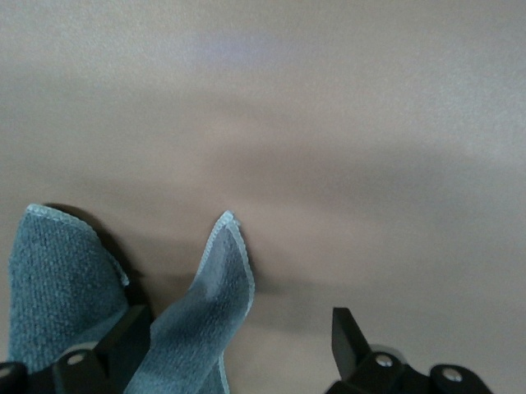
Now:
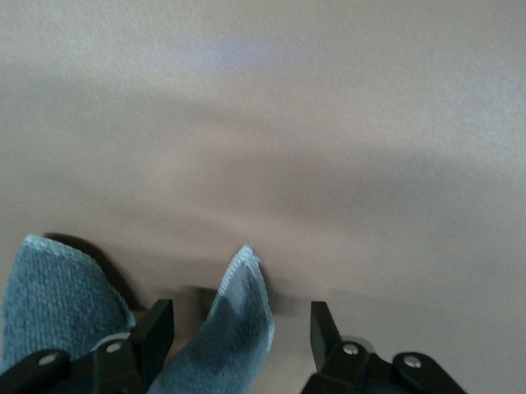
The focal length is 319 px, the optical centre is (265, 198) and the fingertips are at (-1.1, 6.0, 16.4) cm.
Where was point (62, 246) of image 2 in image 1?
[60, 213]
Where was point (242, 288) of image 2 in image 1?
[224, 248]
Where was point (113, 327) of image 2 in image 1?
[108, 284]
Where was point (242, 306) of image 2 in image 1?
[223, 264]
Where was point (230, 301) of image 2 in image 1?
[213, 260]
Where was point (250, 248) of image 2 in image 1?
[231, 213]
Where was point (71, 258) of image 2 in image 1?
[68, 223]
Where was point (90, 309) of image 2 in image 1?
[87, 267]
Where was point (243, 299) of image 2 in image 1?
[224, 257]
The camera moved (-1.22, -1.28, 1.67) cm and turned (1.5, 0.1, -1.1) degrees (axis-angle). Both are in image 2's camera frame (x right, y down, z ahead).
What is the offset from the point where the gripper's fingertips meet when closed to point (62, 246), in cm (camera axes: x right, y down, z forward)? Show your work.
Same point in image 1: (60, 213)
Lens distortion: small
With the camera's turn undone = (60, 213) rotated by (-1.5, -0.1, 1.1) degrees = (59, 217)
Shift in y = 217 − 246 = -29 px
Pixels from centre = 217 − 198 = 19 px
Depth = (focal length × move down − pixels from centre × move ahead) ÷ shift = (319 × (-1.28) − 19 × 1.67) ÷ (-29) = (-408.32 − 31.73) ÷ (-29) = -440.05 ÷ (-29) = 15.2 cm
Right of the camera = (x − centre x) × depth ÷ focal length = (62 − 265) × 15.2 ÷ 319 = -9.7 cm
Down from the camera = (y − centre y) × depth ÷ focal length = (246 − 198) × 15.2 ÷ 319 = 2.3 cm
From the fingertips = (right, down, depth) − fingertips = (-9.7, 2.3, 15.2) − (-1.1, 6.0, 16.4) = (-8.6, -3.7, -1.2) cm
Is that point where the fingertips would close? no
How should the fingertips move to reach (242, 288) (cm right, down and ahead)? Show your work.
Same point in image 1: (224, 248)
Lens distortion: small
With the camera's turn undone = (224, 248) rotated by (-1.5, -0.1, 1.1) degrees = (222, 256)
Shift in y = 256 − 288 = -32 px
Pixels from centre = 256 − 198 = 58 px
Depth = (focal length × move down − pixels from centre × move ahead) ÷ shift = (319 × (-1.28) − 58 × 1.67) ÷ (-32) = (-408.32 − 96.86) ÷ (-32) = -505.18 ÷ (-32) = 15.8 cm
Right of the camera = (x − centre x) × depth ÷ focal length = (242 − 265) × 15.8 ÷ 319 = -1.1 cm
Down from the camera = (y − centre y) × depth ÷ focal length = (288 − 198) × 15.8 ÷ 319 = 4.5 cm
From the fingertips = (right, down, depth) − fingertips = (-1.1, 4.5, 15.8) − (-1.1, 6.0, 16.4) = (0.0, -1.5, -0.6) cm
Is that point where the fingertips would close? maybe
